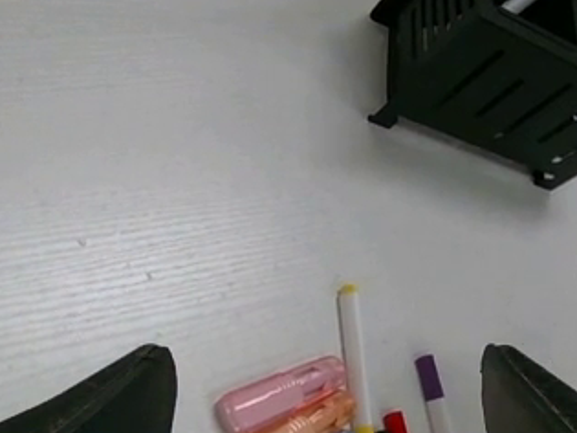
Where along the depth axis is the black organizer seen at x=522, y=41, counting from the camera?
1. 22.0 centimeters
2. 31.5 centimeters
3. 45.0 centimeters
3
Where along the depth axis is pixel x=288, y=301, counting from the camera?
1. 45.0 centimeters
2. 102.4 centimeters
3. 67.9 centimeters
1
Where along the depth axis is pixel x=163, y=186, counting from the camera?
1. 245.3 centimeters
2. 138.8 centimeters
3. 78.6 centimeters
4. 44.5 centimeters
4
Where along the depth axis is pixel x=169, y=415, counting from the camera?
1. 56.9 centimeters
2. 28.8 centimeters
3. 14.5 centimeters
3
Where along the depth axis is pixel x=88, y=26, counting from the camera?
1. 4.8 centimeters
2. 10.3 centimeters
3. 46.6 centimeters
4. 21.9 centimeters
3
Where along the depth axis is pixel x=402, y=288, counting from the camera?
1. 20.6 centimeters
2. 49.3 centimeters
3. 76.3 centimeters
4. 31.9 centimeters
2
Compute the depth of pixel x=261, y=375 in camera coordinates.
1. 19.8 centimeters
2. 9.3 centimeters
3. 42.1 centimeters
3
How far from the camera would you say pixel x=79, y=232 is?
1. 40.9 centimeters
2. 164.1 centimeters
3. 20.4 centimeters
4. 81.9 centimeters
1
